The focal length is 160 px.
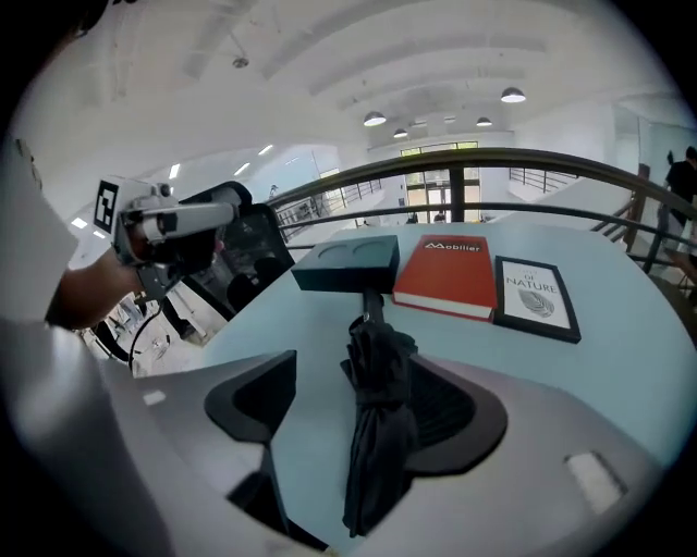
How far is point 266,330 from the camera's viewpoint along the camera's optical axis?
32.3 cm

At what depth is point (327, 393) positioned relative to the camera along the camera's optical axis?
18.8 cm

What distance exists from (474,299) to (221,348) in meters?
0.512

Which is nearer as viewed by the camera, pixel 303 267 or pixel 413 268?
pixel 413 268

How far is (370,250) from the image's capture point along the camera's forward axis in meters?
0.366

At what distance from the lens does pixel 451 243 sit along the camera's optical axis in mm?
364

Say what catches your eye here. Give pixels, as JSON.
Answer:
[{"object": "umbrella", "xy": [376, 425]}]

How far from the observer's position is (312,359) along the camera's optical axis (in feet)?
0.785

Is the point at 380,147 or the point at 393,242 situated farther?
the point at 380,147

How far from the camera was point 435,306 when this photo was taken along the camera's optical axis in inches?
9.93

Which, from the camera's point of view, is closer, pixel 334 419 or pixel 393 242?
pixel 334 419

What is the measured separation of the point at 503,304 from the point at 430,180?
27.325ft

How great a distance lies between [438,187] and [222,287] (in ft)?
27.758

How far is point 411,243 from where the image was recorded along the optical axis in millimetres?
499

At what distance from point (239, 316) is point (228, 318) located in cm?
27.7

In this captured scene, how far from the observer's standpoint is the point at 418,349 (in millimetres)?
211

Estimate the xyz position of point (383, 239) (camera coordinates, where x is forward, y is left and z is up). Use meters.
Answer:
(0.397, -0.078, 0.084)

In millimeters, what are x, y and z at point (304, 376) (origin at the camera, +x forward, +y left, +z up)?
(216, 71, -154)
